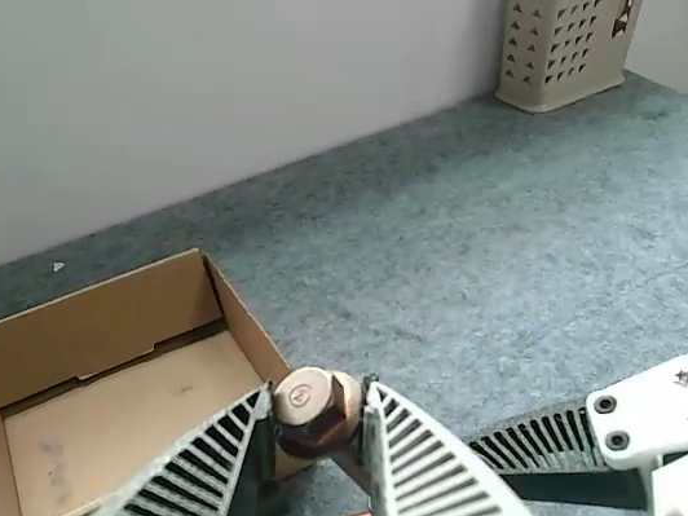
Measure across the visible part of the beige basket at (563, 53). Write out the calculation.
Physical size ≈ 13.9 cm
Edge pixels: (502, 56), (626, 56)
Size in the image = 626 − 502 = 124 px
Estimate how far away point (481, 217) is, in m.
0.48
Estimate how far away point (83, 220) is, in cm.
49.1
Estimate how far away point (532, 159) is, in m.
0.55
